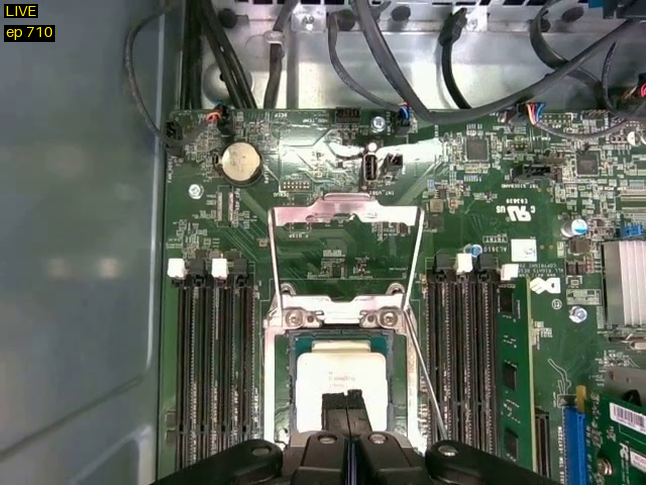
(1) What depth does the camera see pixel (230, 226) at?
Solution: 0.205 meters
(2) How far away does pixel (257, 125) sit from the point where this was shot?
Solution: 0.210 meters
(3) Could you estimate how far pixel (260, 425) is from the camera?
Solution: 0.195 meters
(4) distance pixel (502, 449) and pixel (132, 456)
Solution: 0.172 meters
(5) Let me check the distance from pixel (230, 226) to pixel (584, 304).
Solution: 0.185 meters
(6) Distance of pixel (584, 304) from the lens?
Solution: 0.202 meters
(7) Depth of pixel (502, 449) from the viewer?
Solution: 0.189 meters
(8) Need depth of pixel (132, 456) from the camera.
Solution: 0.180 meters
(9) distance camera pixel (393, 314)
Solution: 0.196 meters
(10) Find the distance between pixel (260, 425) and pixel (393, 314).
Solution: 0.084 meters
